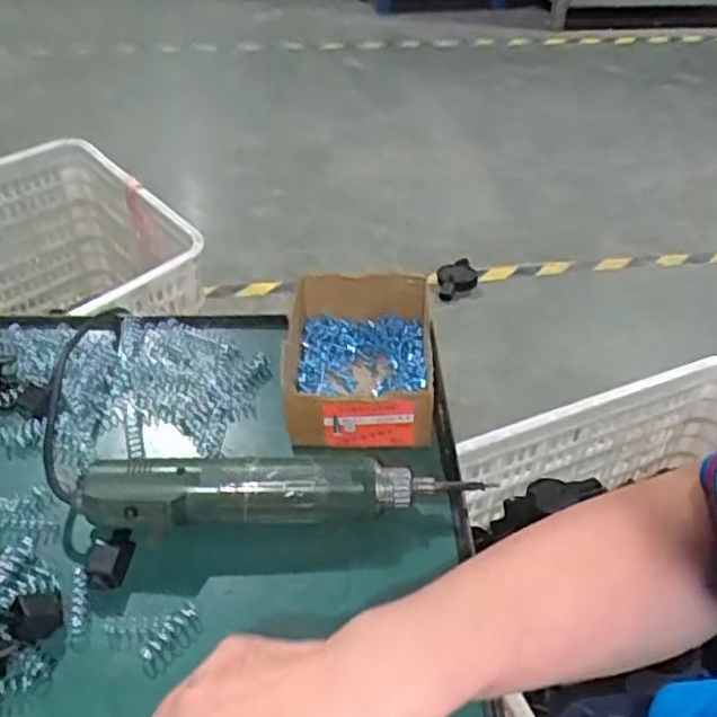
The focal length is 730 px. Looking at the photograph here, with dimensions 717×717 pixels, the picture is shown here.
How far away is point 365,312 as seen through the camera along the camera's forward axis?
0.605m

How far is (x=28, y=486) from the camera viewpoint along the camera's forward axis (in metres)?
0.488

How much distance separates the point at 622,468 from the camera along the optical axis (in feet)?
4.215

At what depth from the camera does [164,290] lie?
118.9 cm

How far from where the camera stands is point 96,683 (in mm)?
402

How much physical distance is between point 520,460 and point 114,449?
713mm

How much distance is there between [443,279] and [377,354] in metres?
1.588

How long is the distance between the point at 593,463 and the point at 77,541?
0.959 meters

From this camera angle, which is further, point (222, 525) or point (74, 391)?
point (74, 391)

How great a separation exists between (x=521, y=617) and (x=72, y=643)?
25.5cm

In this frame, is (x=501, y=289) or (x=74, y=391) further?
(x=501, y=289)

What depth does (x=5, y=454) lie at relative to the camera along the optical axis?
20.27 inches

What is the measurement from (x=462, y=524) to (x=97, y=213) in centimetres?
120.0

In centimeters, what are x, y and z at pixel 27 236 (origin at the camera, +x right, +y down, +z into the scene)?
(-65.8, -24.3, 145.5)

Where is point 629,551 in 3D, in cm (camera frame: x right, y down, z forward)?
(12.8, 9.1, 34.6)

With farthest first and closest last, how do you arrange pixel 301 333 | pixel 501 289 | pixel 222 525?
pixel 501 289, pixel 301 333, pixel 222 525

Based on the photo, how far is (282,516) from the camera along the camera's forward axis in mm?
458

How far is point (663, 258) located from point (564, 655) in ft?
7.747

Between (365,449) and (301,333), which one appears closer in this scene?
(365,449)

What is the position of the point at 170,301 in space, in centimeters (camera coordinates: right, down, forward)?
(-31.0, -9.4, 120.6)

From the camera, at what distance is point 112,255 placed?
5.045 ft

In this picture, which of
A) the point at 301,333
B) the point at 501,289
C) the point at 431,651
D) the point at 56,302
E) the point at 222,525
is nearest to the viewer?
the point at 431,651

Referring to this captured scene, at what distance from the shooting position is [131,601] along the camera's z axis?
433mm
